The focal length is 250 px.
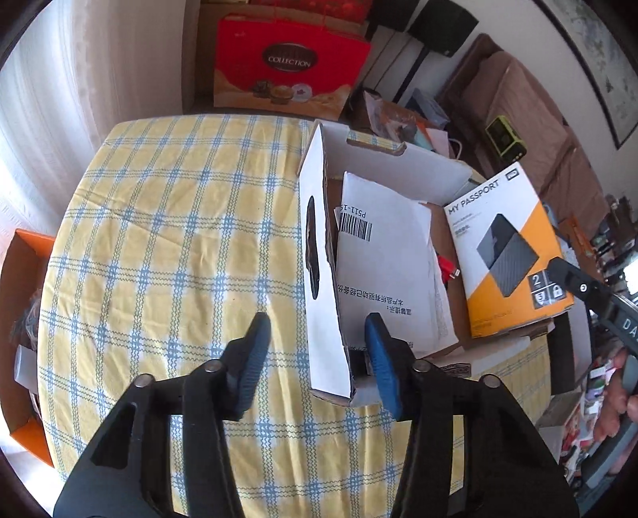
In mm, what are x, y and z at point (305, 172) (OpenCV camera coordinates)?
(-9, -66, 185)

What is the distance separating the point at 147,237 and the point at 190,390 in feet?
0.447

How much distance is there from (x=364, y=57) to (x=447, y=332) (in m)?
0.552

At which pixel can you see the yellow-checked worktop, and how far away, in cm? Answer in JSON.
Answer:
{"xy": [168, 223], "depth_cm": 16.1}

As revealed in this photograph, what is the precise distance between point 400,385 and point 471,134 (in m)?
0.922

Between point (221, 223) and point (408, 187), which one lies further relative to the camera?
point (408, 187)

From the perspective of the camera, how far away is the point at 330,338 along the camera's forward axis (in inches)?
4.34

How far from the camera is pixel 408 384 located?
2.79 inches

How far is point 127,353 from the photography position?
0.116 meters

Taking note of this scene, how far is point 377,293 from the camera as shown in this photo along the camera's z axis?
0.133 m

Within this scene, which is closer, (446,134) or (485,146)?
(485,146)

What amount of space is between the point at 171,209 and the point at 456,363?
222mm

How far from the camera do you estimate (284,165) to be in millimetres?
213

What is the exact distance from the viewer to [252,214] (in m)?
0.184

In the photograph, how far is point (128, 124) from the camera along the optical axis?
189 mm

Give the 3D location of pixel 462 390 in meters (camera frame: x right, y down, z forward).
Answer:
(0.050, 0.046, 0.064)

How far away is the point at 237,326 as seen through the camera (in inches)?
5.74

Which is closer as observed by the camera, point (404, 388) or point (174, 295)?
point (404, 388)
